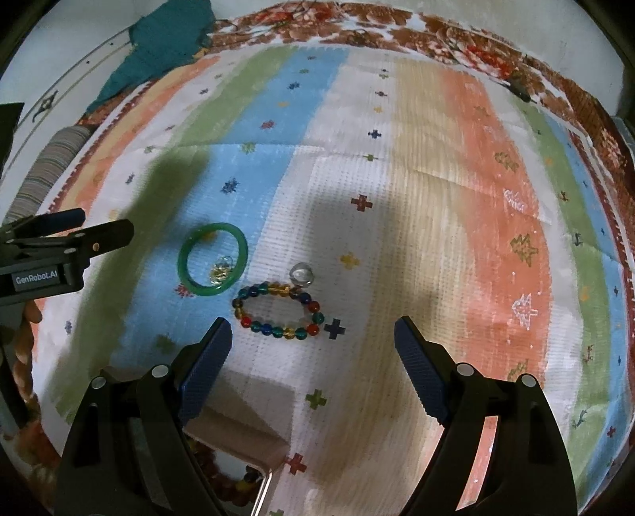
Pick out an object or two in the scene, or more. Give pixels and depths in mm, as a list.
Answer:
- cloth (437, 238): 204 mm

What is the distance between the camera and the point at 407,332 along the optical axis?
103mm

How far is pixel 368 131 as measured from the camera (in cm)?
26.5

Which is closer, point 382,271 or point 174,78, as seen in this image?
point 382,271

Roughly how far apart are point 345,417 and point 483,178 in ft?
0.945

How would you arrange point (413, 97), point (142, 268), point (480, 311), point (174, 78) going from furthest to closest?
1. point (174, 78)
2. point (413, 97)
3. point (142, 268)
4. point (480, 311)

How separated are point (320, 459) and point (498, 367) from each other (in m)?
0.167

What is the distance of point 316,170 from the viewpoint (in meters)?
0.242

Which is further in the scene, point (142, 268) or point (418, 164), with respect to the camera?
point (418, 164)

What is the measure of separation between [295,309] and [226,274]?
7.1 cm

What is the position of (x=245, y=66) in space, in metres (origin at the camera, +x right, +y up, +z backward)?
(-0.154, 0.416, -0.387)

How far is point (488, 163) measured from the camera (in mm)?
240

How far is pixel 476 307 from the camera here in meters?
0.179

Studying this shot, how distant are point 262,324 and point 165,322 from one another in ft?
0.321

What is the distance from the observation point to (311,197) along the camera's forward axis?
0.229 meters

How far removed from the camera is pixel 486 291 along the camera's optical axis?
0.183m

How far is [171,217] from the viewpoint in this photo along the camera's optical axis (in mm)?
238

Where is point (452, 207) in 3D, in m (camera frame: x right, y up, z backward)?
(0.136, 0.052, -0.215)
